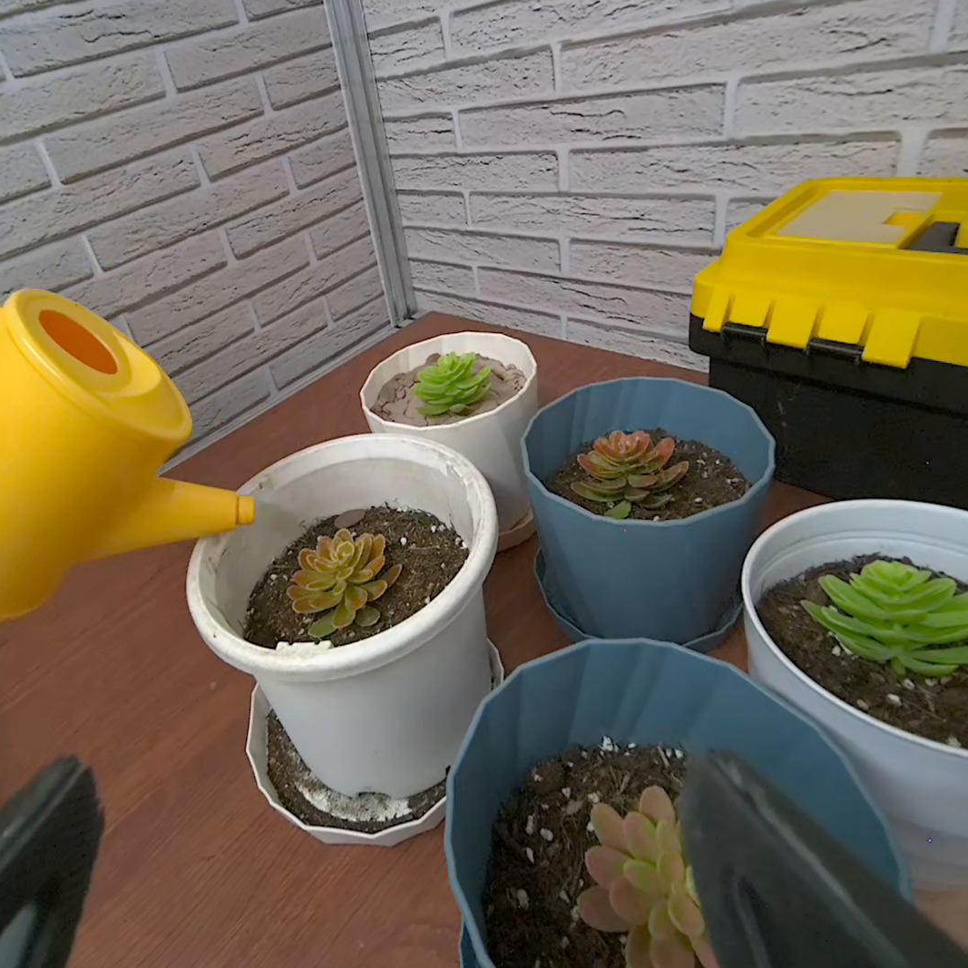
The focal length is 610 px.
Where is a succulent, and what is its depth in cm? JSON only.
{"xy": [899, 612], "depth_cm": 25.2}
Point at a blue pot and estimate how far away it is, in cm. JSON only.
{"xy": [645, 578], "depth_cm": 33.0}
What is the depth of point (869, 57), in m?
0.456
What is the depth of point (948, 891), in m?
0.256
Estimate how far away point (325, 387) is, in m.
0.813
